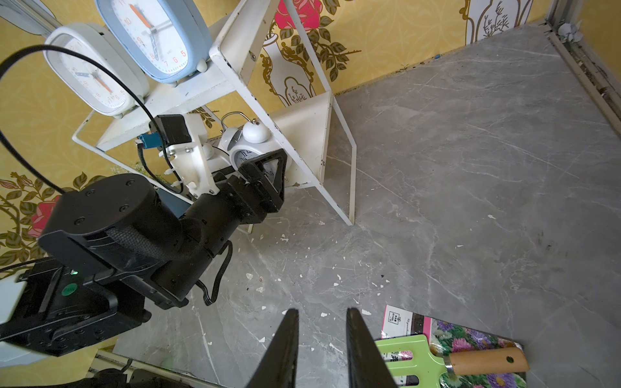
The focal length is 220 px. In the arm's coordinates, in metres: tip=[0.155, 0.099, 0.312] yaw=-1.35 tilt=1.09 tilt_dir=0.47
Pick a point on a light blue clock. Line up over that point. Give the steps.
Light blue clock: pixel (160, 30)
Spot straight below the gripper: (407, 338)
Gap right in the image ≈ -0.146 m
Gap up in the image ≈ 0.246 m
Image right, in the arm's axes = (cos(yaw), sin(yaw)) = (cos(-1.35), sin(-1.35)) = (0.219, -0.976)
Image up, in the arm's axes = (-sin(yaw), cos(yaw)) = (0.976, 0.219)
Move = gap right × image right + gap up × image up = -0.146 × (0.219, -0.976) + 0.246 × (0.976, 0.219) = (0.208, 0.196) m
New position = tip + move = (0.155, 0.099) + (0.208, 0.196) = (0.363, 0.295) m
Length of the move = √(0.208² + 0.196²) = 0.286 m
Lined up before the move (within 0.02 m)? 0.286 ≥ 0.02, so no
